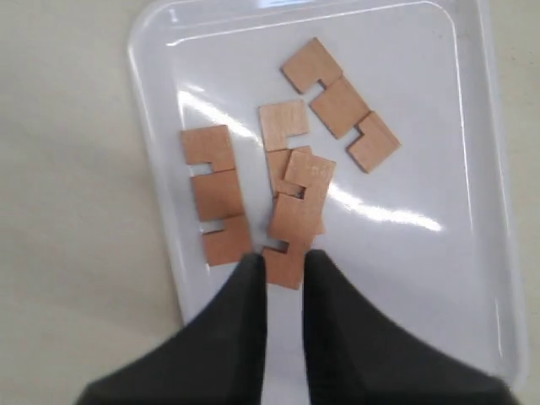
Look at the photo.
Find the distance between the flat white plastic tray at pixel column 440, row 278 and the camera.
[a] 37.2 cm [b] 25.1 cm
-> b
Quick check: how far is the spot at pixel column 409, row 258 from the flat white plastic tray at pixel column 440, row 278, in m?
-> 0.023 m
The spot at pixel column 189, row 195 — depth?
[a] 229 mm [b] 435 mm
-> a
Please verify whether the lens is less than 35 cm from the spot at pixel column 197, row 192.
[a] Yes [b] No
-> a
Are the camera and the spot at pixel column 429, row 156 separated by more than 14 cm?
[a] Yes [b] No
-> a
